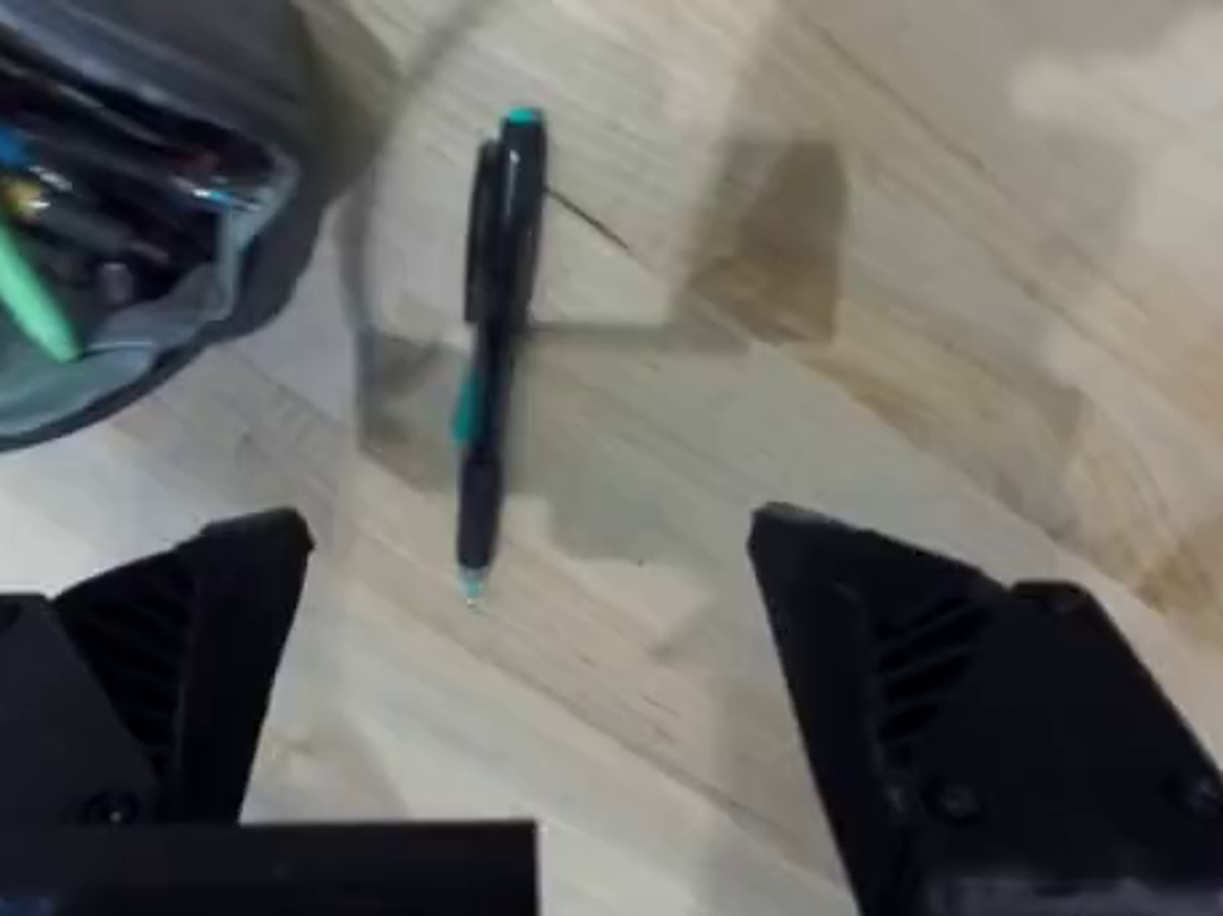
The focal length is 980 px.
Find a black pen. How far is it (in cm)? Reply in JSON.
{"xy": [514, 156], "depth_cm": 23.7}
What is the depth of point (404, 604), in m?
0.310
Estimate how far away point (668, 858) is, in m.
0.336
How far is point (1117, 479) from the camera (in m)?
0.254
